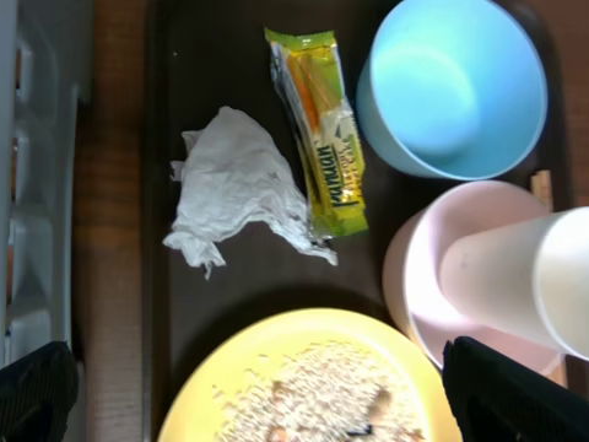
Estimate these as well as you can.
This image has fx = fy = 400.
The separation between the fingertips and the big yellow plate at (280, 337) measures 6.0 inches.
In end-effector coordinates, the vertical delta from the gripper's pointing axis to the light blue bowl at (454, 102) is 0.9 inches up.
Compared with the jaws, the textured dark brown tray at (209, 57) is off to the left.
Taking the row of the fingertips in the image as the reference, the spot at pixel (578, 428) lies below it.
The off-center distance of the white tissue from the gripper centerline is 0.3 inches left.
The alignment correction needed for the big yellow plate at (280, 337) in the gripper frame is 0.6 inches right and 3.8 inches down.
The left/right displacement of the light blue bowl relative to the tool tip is 5.7 inches right.
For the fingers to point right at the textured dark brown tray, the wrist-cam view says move up.
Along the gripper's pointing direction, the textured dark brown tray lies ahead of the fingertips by 8.1 inches.
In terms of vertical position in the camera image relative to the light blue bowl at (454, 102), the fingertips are further down.
